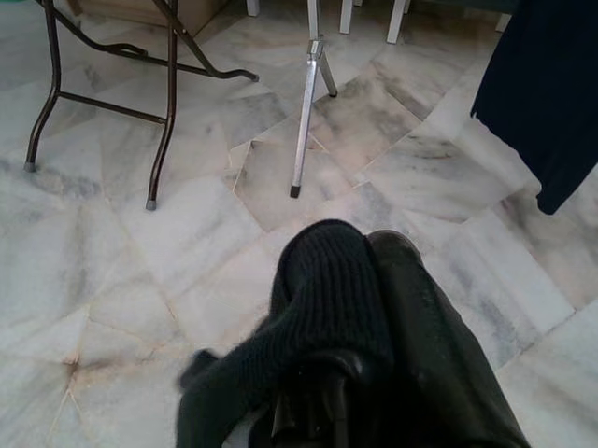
The spot at pixel (155, 258) appears at a camera distance of 905 mm.
From the camera's viewpoint, the farther of the spot at pixel (484, 307) and the spot at pixel (236, 105) is the spot at pixel (236, 105).
The spot at pixel (504, 48) lies at roughly 856 mm from the camera.
Looking at the spot at pixel (187, 201) and the spot at pixel (380, 105), the one further back is the spot at pixel (380, 105).
The distance separating the spot at pixel (187, 201) and the spot at pixel (484, 307) is roughly 768 mm.
